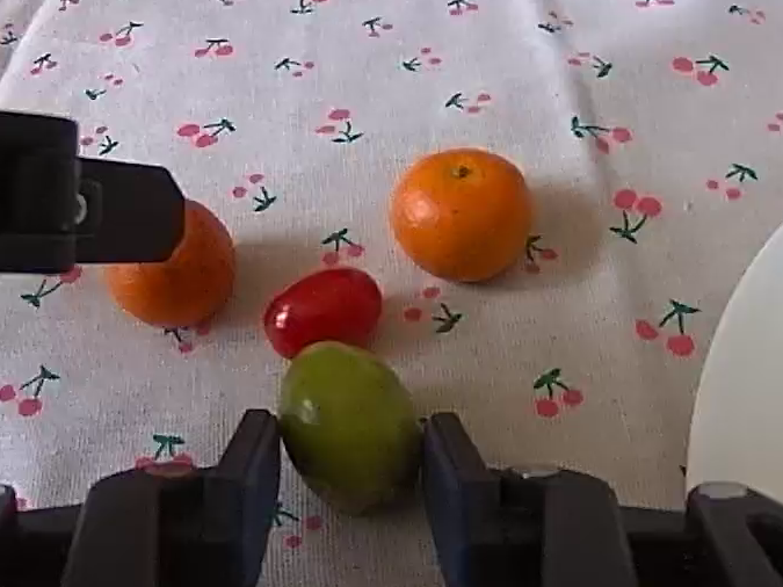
Compared to the round orange tangerine, which way vertically is the oval green fruit at (348, 426) in the image, down or up? Format: JSON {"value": "down"}
What horizontal direction, left or right, takes the small red cherry tomato at (321, 310) to the round orange tangerine in this picture? Format: JSON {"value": "right"}
Down or up in the picture: which way must the oval green fruit at (348, 426) go to end up at the small red cherry tomato at (321, 310)? Format: JSON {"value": "up"}
Is the round orange tangerine narrow enough for a parallel gripper with a 0.58 inches stroke? Format: JSON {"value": false}
